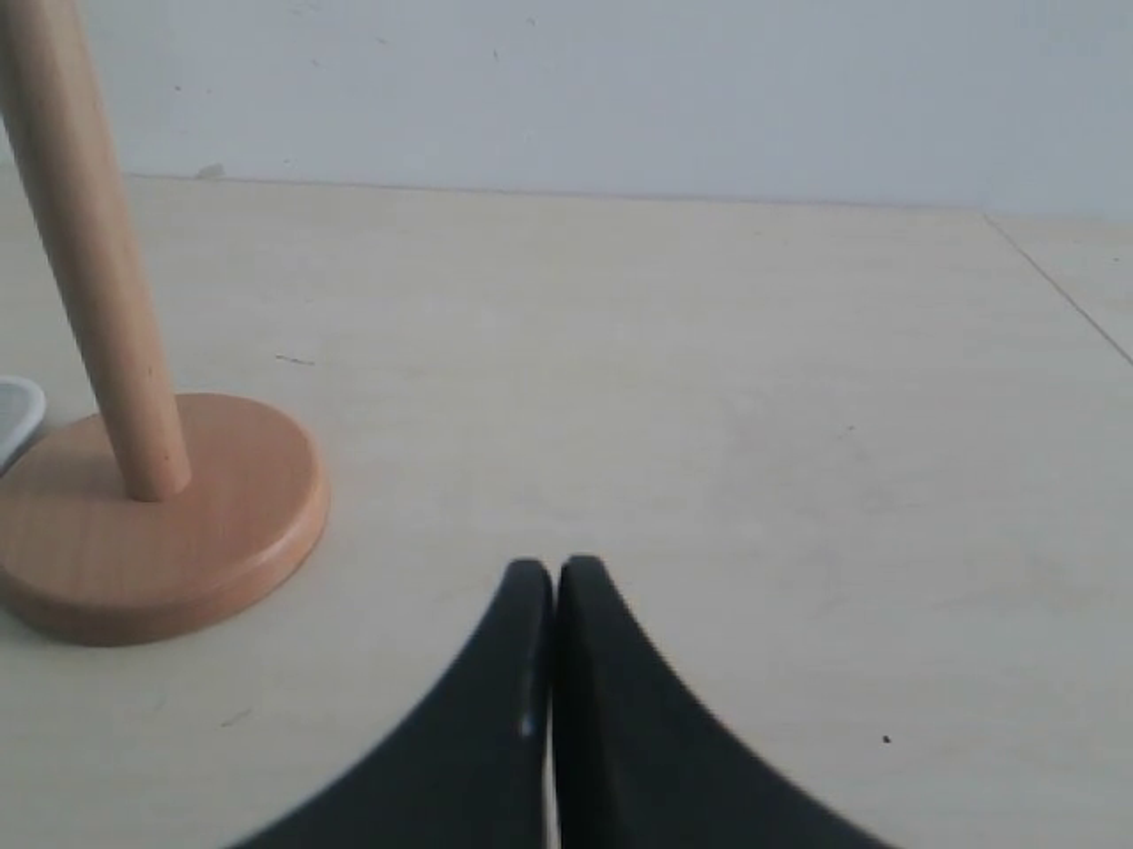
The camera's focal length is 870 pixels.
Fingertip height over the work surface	165 millimetres
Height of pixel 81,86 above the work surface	180 millimetres
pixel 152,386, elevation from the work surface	70 millimetres
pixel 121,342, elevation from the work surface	92 millimetres
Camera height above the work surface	259 millimetres
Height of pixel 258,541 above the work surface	17 millimetres
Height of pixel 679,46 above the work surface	113 millimetres
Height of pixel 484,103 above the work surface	68 millimetres
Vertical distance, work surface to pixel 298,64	89 millimetres
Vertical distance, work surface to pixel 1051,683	0 millimetres
